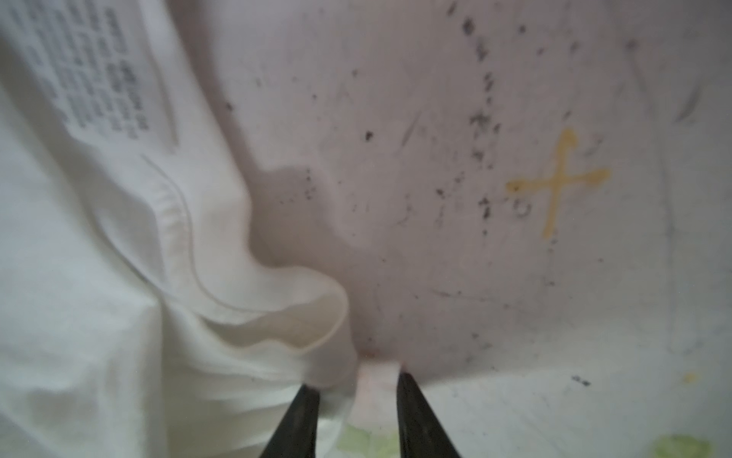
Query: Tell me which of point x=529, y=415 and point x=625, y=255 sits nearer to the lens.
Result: Point x=625, y=255, I think.
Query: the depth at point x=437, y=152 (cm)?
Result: Approximately 6.6 cm.
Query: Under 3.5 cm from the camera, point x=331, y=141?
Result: no
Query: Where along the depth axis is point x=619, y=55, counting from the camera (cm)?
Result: Close to 5.8 cm.
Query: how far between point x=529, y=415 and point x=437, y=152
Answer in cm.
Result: ~10.6 cm
